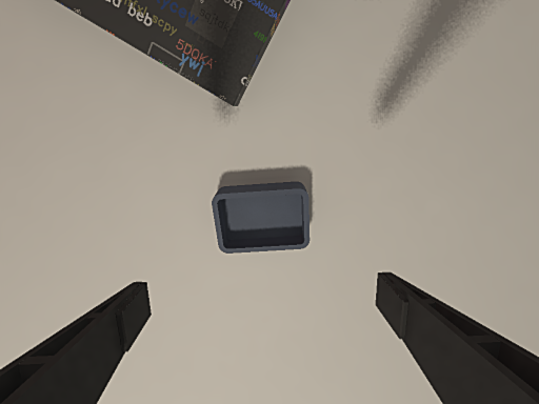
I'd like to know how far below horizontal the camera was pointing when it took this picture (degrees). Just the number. 70
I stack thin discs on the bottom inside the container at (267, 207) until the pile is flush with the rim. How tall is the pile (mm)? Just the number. 15
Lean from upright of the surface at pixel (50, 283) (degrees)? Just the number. 90
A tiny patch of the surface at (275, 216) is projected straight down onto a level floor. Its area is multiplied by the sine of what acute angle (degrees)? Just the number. 90
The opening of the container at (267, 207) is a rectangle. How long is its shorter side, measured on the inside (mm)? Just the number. 42
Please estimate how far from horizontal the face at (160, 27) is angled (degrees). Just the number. 0
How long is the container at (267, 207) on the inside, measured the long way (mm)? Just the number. 64
